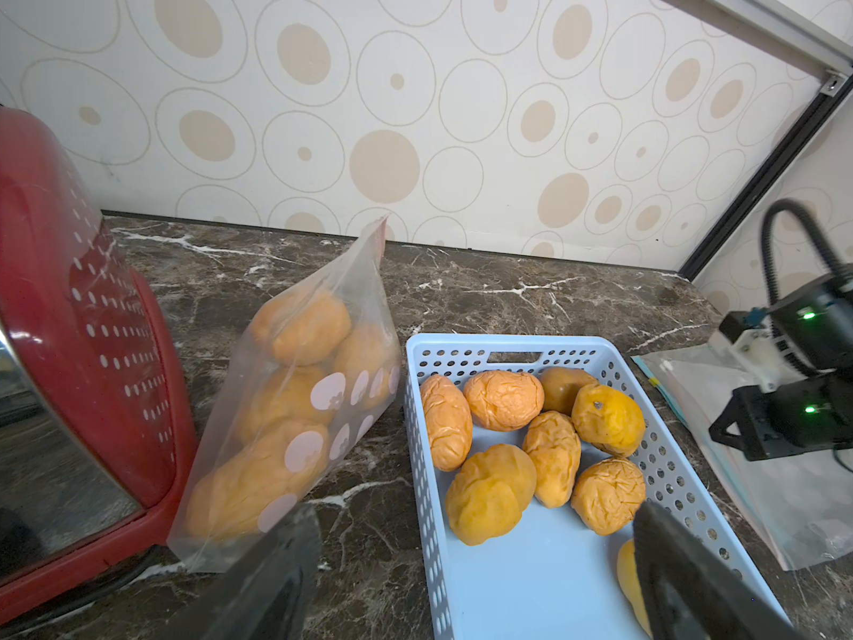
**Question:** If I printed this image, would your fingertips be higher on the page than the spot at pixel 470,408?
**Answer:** No.

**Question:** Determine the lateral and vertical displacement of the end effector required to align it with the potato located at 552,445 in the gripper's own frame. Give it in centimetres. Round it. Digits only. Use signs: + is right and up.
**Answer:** [+7, -17]

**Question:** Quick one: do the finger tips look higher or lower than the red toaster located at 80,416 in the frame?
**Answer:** Lower.

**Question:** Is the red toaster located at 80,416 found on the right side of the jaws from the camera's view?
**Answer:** No.

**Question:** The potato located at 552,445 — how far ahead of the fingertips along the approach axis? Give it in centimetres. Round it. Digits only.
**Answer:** 19

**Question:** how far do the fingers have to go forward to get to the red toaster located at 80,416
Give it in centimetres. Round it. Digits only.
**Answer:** 7

